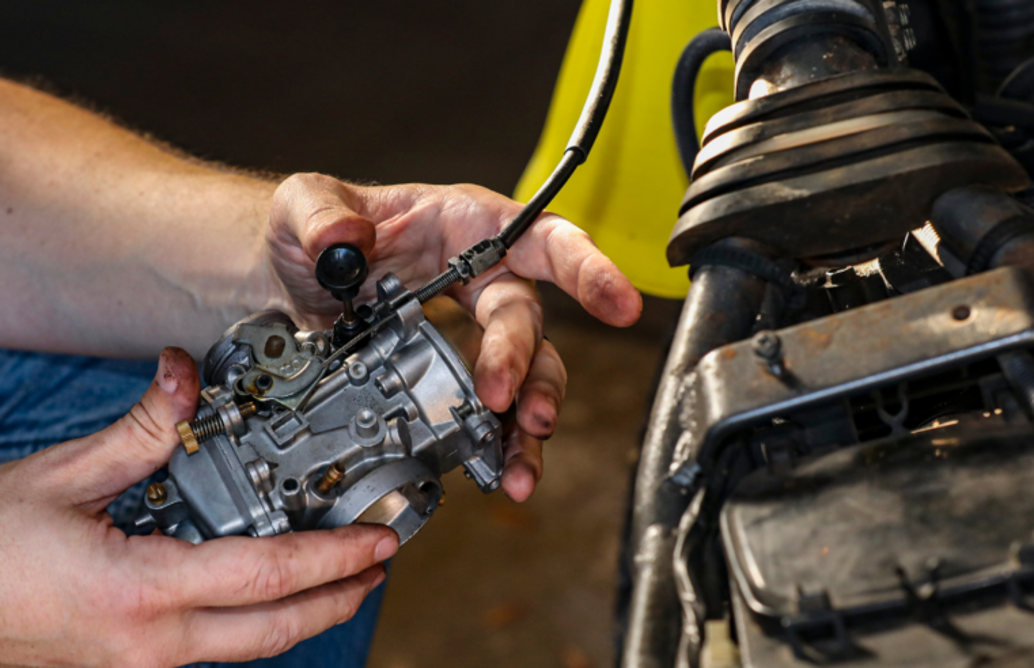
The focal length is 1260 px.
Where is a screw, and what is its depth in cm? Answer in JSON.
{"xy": [207, 428], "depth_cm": 41.8}
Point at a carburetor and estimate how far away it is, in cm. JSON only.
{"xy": [328, 421], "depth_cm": 43.0}
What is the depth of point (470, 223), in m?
0.53
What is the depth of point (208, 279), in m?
0.58
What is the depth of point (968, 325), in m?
0.33
